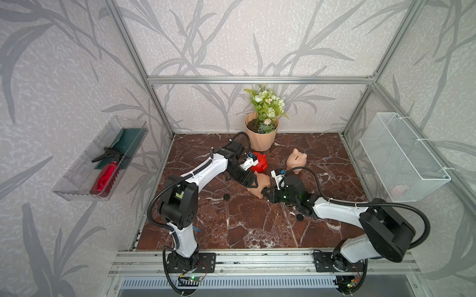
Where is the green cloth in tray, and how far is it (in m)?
(127, 140), 0.763 m
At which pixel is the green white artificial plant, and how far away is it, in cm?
(268, 112), 94.0 cm
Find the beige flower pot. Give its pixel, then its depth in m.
(262, 133), 0.980 m
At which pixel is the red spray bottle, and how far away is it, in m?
(110, 176), 0.579 m
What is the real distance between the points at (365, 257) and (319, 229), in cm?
29.1
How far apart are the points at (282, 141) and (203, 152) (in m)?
0.507
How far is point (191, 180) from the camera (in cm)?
51.1
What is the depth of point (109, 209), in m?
0.742
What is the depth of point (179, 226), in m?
0.497
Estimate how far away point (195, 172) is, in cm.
53.1
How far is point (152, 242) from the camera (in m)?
0.810
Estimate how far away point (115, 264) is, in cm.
76.1
